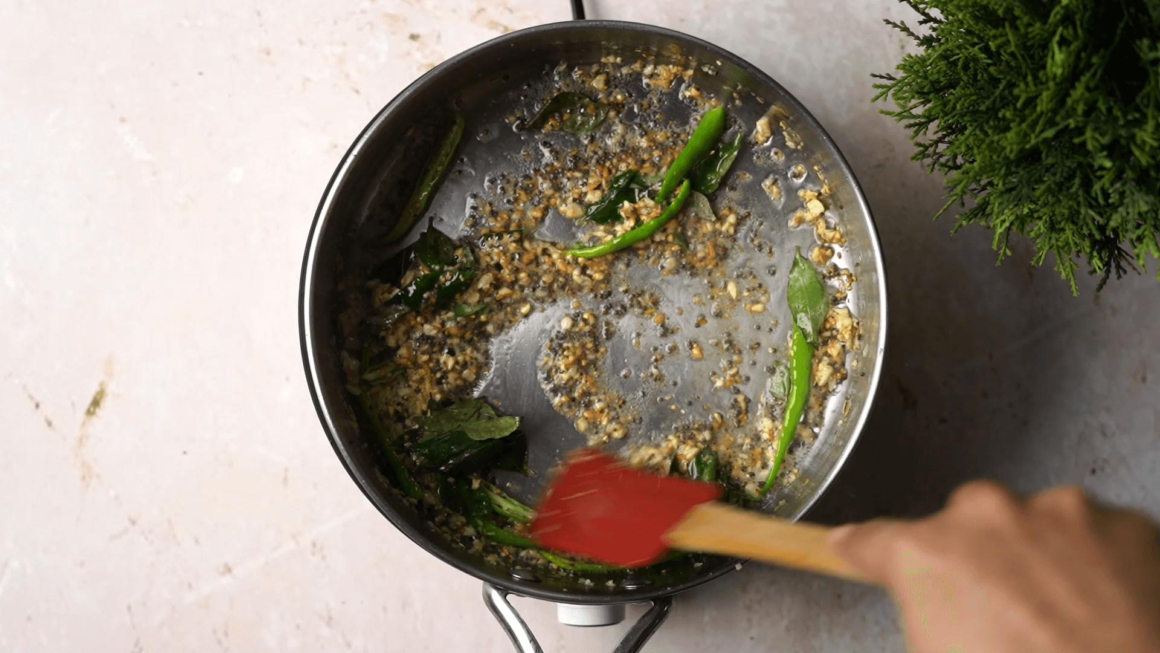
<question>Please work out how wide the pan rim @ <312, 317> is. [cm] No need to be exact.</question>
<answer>I'd say 25 centimeters.</answer>
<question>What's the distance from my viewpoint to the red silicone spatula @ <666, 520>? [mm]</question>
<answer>It's 436 millimeters away.</answer>
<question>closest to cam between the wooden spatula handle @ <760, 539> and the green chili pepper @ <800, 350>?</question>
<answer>the wooden spatula handle</answer>
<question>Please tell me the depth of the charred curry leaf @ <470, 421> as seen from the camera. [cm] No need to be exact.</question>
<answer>47 centimeters from the camera.</answer>
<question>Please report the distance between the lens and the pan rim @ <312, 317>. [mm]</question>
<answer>The depth is 438 millimeters.</answer>
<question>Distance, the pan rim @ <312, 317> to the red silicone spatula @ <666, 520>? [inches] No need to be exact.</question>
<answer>7 inches</answer>
